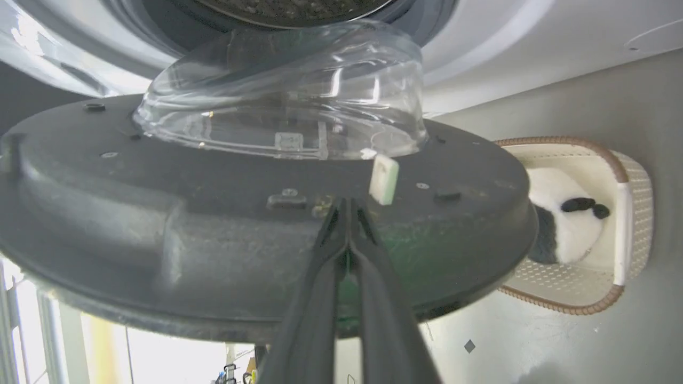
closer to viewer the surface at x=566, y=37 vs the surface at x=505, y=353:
The surface at x=566, y=37
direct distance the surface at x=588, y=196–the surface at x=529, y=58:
195 mm
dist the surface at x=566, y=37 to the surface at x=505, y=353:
632 mm
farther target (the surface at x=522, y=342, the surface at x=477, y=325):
The surface at x=477, y=325
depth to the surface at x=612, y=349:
398 mm
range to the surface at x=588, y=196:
328 mm
